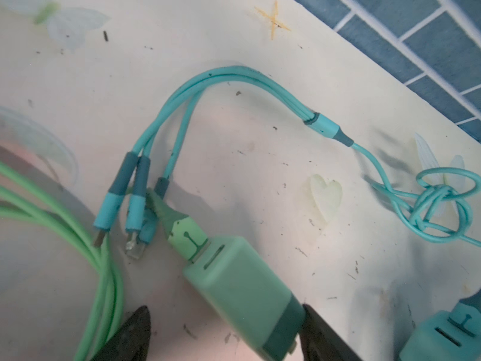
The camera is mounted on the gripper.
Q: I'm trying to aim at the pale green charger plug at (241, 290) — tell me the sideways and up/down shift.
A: right: 8mm, up: 24mm
